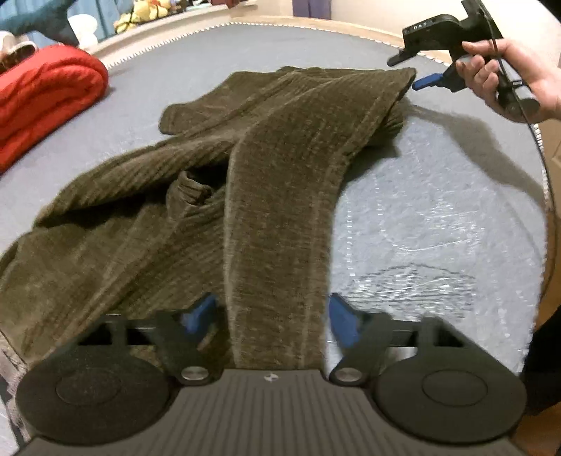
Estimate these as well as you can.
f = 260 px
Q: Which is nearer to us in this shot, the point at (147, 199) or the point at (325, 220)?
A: The point at (325, 220).
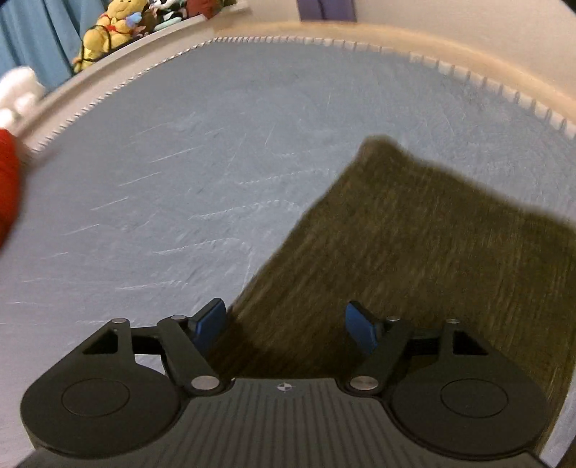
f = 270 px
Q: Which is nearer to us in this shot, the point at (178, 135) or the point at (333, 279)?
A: The point at (333, 279).
